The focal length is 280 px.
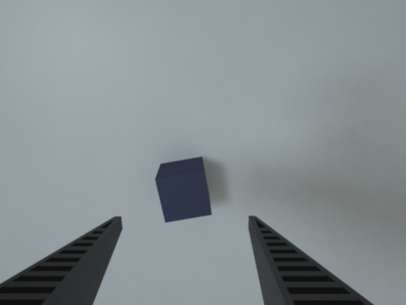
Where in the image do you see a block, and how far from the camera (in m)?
[183, 190], 0.249 m

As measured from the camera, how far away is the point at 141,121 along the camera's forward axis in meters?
0.27

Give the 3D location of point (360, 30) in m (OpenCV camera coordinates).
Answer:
(0.142, -0.111, 0.258)

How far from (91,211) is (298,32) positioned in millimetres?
269

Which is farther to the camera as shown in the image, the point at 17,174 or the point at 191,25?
the point at 17,174

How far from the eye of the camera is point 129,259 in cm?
31.7

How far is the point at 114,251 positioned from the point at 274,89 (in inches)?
9.54

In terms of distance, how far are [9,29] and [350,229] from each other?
39.2 centimetres

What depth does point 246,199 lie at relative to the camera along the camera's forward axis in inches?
11.85

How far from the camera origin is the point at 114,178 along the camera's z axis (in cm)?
29.0

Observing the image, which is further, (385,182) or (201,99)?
(385,182)

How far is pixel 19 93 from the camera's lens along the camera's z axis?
0.865 ft

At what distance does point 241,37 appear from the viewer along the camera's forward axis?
25.7 cm

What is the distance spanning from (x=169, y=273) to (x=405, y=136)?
28.9 cm

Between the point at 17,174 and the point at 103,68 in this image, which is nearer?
the point at 103,68

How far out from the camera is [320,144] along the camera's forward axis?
0.29 metres

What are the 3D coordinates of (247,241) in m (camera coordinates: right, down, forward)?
(0.049, 0.099, 0.315)

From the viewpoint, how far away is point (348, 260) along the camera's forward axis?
1.069 feet
